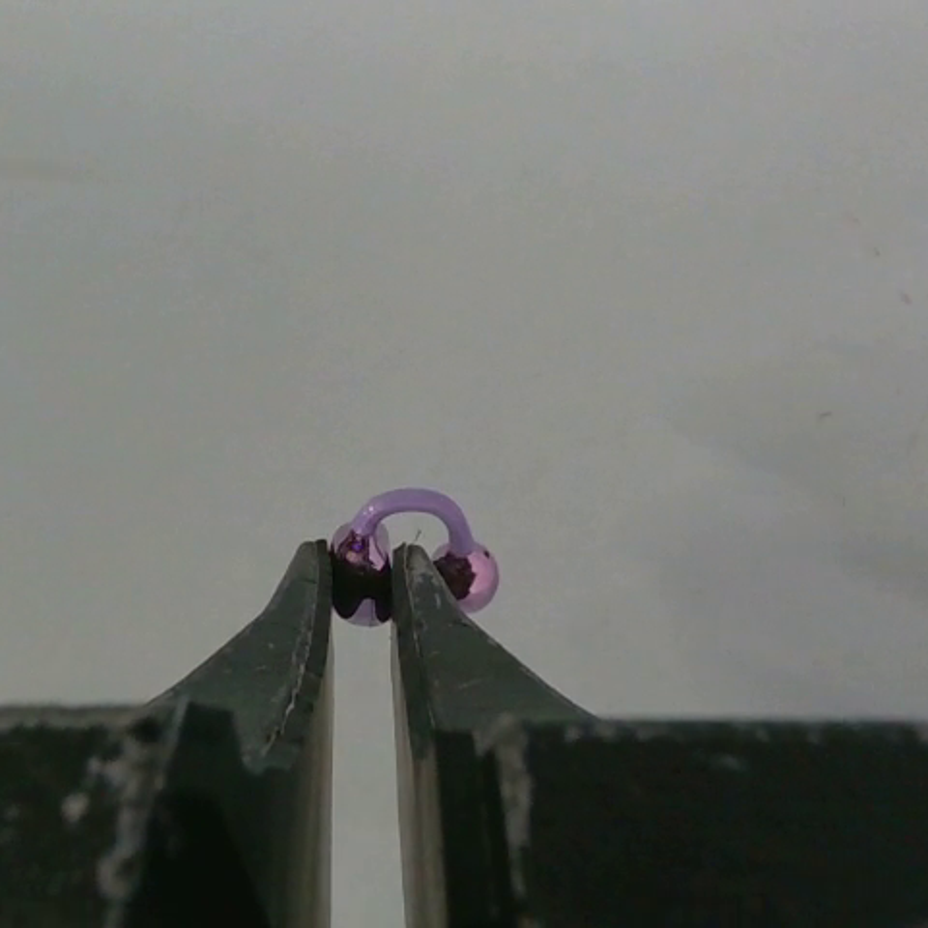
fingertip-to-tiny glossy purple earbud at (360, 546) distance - 6 millimeters
